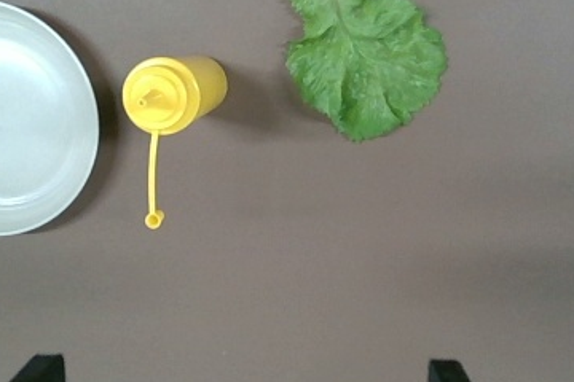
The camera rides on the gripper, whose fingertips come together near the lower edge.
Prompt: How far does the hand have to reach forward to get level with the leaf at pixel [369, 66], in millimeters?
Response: 339 millimeters

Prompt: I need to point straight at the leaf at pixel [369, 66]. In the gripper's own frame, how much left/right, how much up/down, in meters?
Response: right by 0.07 meters and up by 0.09 meters

